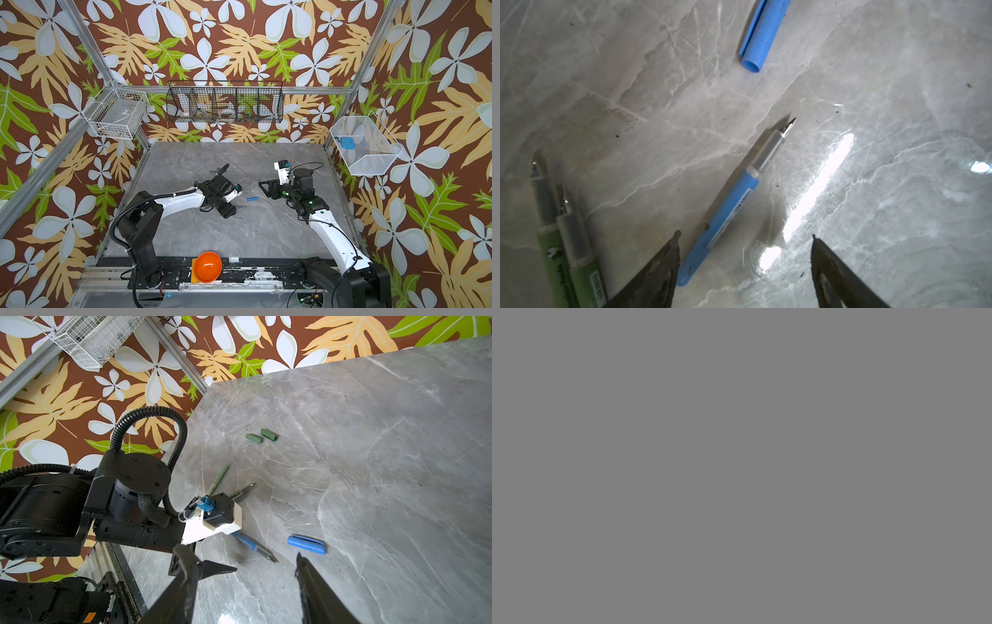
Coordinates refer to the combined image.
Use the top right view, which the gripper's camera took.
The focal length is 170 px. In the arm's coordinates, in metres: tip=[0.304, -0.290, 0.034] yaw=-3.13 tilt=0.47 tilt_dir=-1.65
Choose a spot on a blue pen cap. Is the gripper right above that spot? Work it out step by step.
Blue pen cap: at (762, 32)
Going straight down, the gripper lands at: (741, 231)
Offset right in the picture ~ 0.012 m
Offset up in the picture ~ 0.119 m
Picture right, in the arm's axes = (cos(yaw), sin(yaw)) = (cos(-3.13), sin(-3.13)) = (-1.000, -0.012)
Picture up, in the arm's axes = (-sin(yaw), cos(yaw)) = (0.012, -1.000)
Move = offset right * picture right + offset up * picture up = 0.012 * (-1.000, -0.012) + 0.119 * (0.012, -1.000) = (-0.011, -0.119) m
Goal = tip + move = (0.304, -0.290) + (-0.011, -0.119) = (0.293, -0.409) m
Length of the move = sqrt((-0.011)**2 + (-0.119)**2) = 0.120 m
Lined up (within 0.02 m)? 0.120 >= 0.02, so no
